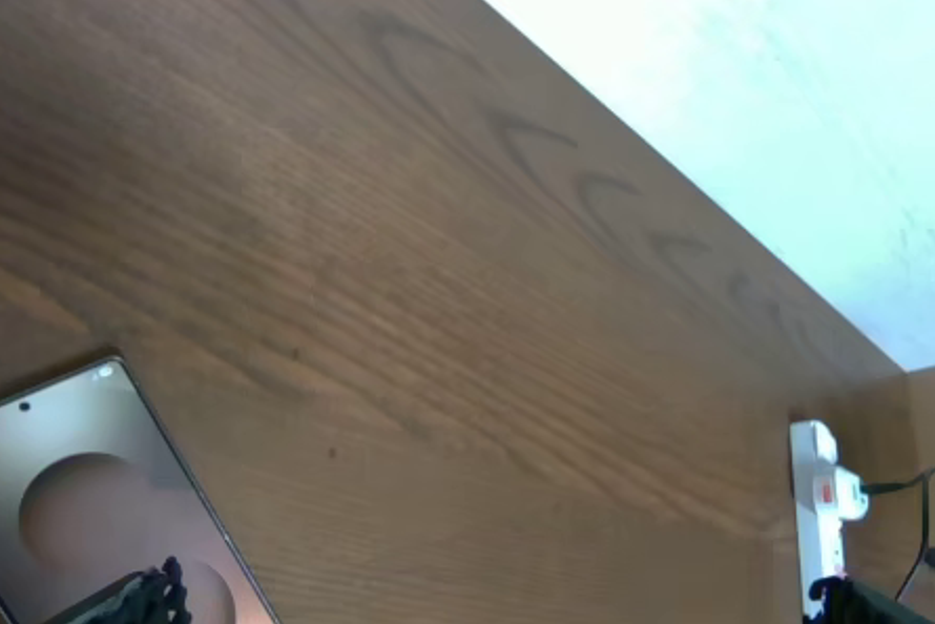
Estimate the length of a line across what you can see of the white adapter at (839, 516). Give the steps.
True span ≈ 6.2 cm
Endpoints: (797, 520), (862, 515)
Apparent span = sqrt((862 - 797)^2 + (520 - 515)^2) = 65 px
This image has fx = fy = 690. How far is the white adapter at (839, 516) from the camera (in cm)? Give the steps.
Depth = focal length * true span / apparent span = 690 * 6.2 / 65 = 65.8 cm
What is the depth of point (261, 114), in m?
0.360
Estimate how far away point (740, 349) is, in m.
0.701
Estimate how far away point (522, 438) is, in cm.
44.6
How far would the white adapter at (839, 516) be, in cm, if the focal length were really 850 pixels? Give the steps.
Depth = focal length * true span / apparent span = 850 * 6.2 / 65 = 81.1 cm
